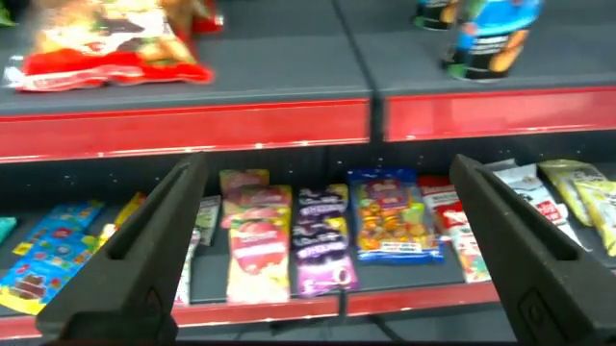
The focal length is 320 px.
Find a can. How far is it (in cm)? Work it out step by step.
Position in the image: (491, 29)
Endpoints: (453, 26), (522, 45)
Size in the image = sqrt((522 - 453)**2 + (45 - 26)**2) = 72 px
Real size ~ 6.0 cm
Depth = focal length * real size / size in the image = 320 * 6.0 / 72 = 26.7 cm
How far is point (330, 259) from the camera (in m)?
0.607
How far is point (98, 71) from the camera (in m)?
0.294
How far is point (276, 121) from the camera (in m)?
0.280
